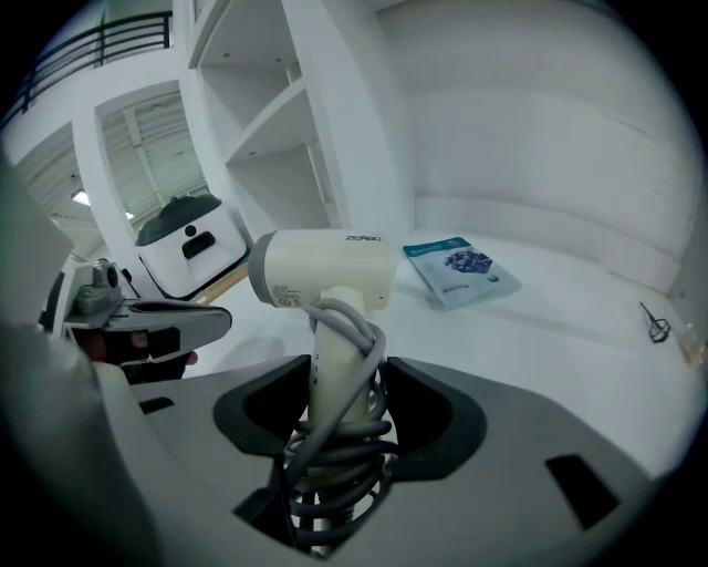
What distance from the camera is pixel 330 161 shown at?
146 millimetres

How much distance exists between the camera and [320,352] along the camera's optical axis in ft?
0.292

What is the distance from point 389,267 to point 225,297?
390mm

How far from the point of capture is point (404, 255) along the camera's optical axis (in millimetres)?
273

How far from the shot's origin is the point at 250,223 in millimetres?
320

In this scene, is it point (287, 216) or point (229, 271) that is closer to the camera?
point (287, 216)

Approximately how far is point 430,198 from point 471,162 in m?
0.104

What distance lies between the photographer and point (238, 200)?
286 millimetres

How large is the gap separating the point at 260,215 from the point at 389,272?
1.146 ft

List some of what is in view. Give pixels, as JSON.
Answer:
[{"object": "grey cord", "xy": [331, 443]}]

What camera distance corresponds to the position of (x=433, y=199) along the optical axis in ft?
0.977

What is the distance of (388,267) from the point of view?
0.374 feet

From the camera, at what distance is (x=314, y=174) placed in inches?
16.10

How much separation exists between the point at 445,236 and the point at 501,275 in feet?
0.454

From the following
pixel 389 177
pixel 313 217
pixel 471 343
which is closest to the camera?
pixel 471 343

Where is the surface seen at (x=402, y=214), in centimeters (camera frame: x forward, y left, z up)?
(29.1, -8.9, 12.2)

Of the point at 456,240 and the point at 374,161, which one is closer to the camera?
the point at 374,161

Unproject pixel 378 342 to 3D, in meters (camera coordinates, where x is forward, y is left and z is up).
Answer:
(0.091, -0.014, -0.036)
